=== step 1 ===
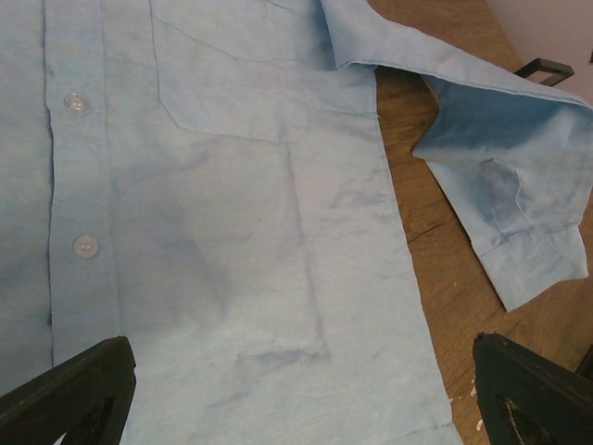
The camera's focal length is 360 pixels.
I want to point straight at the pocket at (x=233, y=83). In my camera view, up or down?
Should be up.

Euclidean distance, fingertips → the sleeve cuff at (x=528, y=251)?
36.4 cm in a straight line.

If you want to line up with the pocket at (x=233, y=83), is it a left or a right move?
I'd say left.

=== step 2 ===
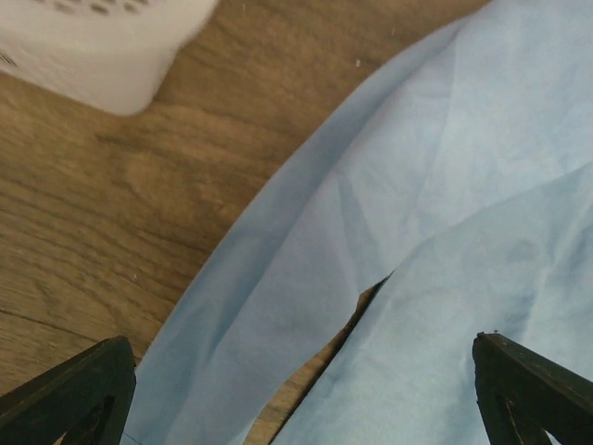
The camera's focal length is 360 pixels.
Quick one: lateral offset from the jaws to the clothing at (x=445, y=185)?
It's 7.8 cm to the right.

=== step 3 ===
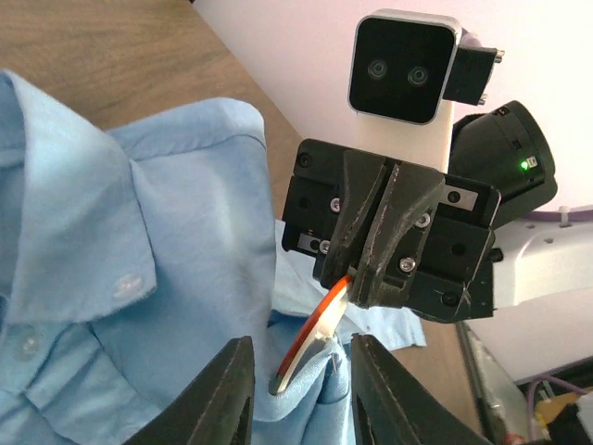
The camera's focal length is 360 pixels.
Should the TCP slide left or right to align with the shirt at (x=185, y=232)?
That's left.

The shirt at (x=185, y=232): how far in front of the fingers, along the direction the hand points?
About 7.7 cm, forward only.

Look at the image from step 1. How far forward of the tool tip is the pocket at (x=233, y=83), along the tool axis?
21.6 cm from the fingertips.

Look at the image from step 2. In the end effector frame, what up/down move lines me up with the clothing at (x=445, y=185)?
Jog 0.9 cm up.

